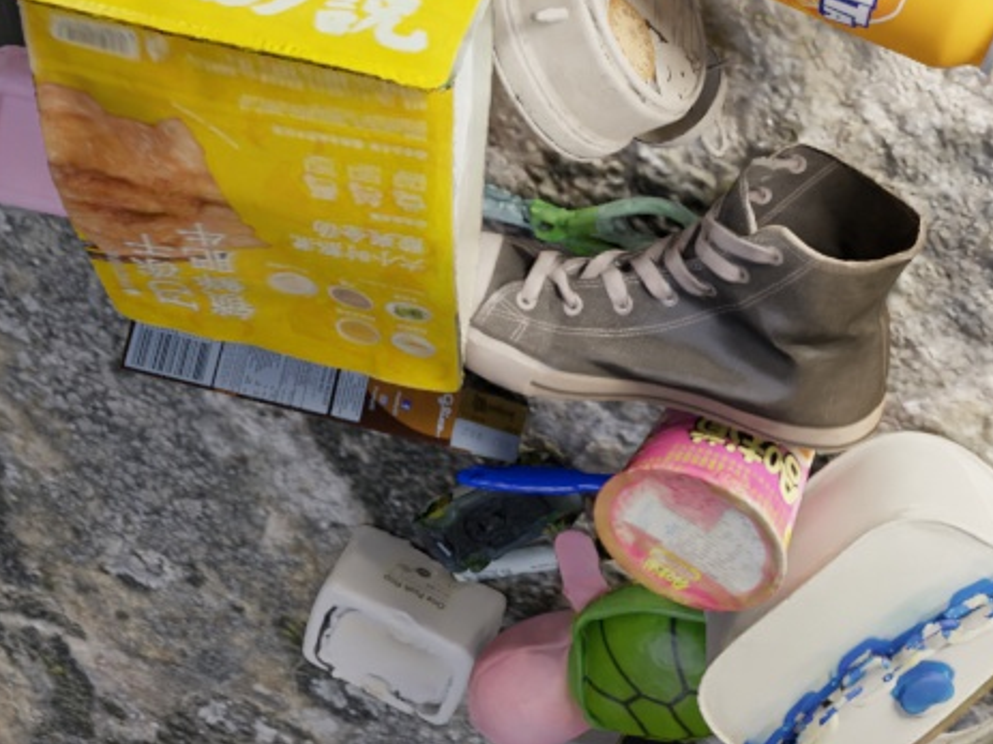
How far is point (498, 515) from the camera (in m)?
1.09
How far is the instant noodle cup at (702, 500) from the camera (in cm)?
96.5
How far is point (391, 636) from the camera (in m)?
1.16
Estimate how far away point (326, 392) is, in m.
1.02
